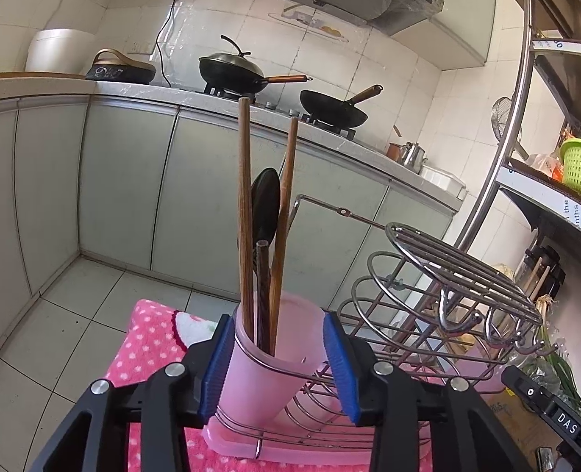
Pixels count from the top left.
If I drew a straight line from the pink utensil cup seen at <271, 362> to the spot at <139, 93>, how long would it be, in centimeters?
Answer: Roughly 92.2 centimeters.
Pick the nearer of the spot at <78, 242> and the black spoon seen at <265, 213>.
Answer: The black spoon seen at <265, 213>.
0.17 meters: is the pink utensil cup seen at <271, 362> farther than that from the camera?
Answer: No.
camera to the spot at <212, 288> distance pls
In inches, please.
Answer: Roughly 41.2 inches.
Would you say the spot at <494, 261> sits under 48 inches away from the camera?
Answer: Yes.
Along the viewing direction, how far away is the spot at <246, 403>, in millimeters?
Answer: Roughly 160 millimeters.
